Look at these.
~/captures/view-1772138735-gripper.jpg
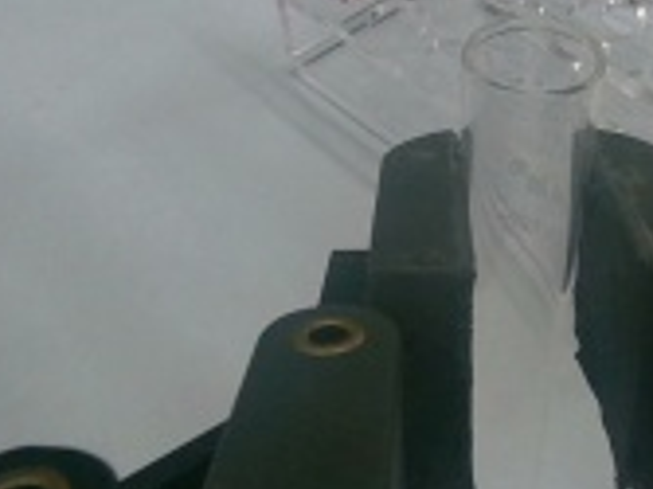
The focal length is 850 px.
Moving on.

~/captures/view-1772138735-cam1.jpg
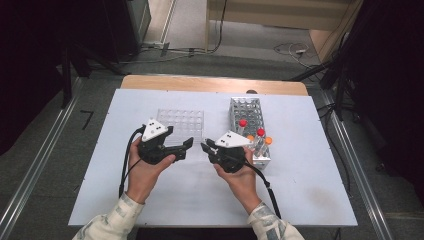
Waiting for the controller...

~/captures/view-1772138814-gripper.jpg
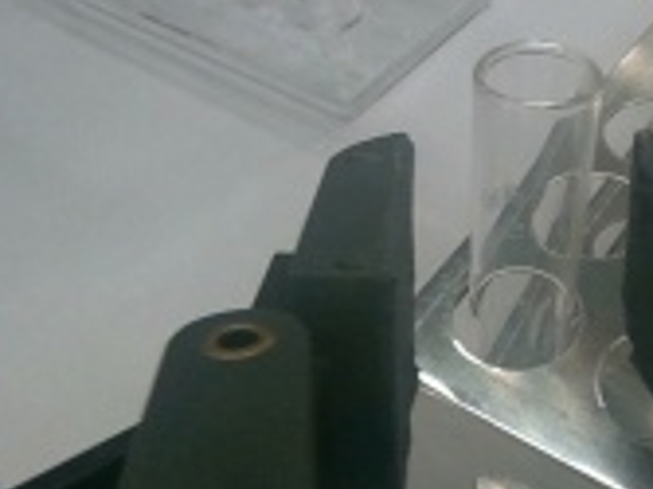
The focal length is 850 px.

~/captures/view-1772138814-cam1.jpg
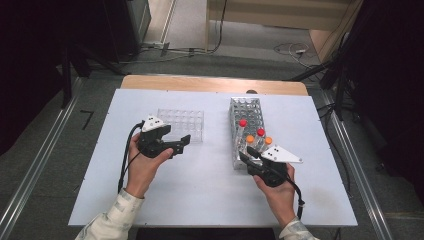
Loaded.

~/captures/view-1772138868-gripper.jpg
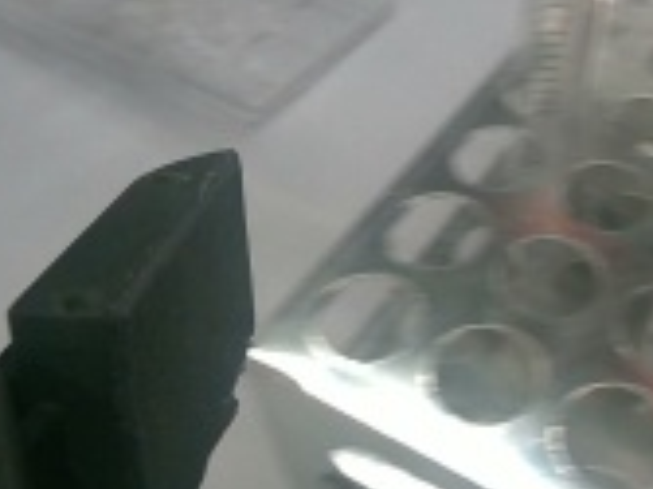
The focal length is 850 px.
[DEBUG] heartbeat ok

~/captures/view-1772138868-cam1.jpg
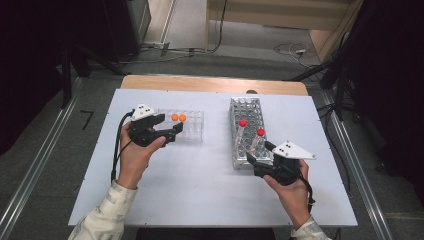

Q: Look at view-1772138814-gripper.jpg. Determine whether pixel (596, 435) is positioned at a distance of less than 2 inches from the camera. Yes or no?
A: no
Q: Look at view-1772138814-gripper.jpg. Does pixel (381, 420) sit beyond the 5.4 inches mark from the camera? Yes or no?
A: no
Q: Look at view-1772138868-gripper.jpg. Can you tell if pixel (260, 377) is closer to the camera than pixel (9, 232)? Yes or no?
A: yes
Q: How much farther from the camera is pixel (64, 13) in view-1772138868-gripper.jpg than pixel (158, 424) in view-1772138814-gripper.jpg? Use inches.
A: 11.6
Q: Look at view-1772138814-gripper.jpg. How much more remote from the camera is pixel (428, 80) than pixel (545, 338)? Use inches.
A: 6.6
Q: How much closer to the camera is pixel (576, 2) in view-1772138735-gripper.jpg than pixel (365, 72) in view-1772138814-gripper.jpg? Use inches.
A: 3.5
